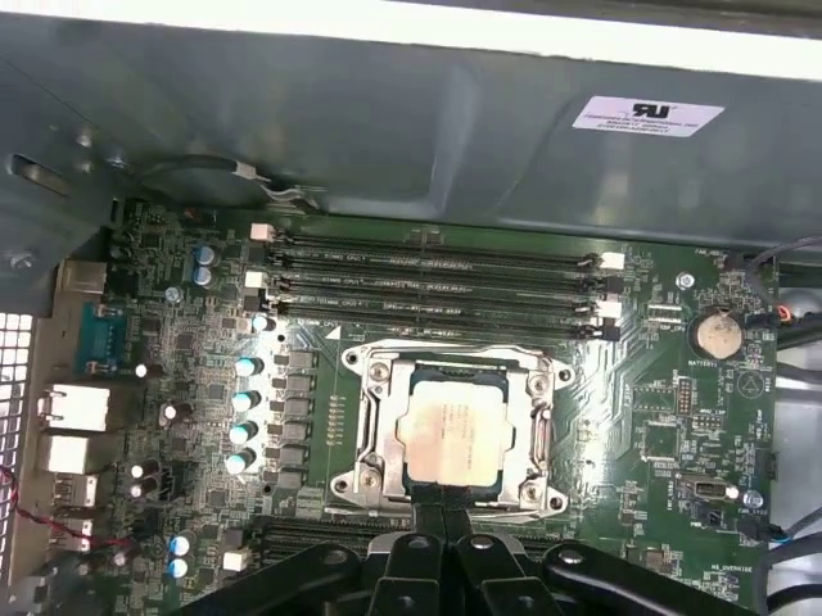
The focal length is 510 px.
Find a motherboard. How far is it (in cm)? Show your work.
Position in the image: (324, 365)
Opposite edges: (135, 408), (771, 437)
Size in the image = sqrt((771 - 135)^2 + (437 - 408)^2) = 637 px
Real size: about 28.7 cm
Distance from the camera = focal length * real size / size in the image = 510 * 28.7 / 637 = 23.0 cm
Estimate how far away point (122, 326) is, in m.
0.227
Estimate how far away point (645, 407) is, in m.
0.228
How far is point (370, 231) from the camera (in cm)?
23.2
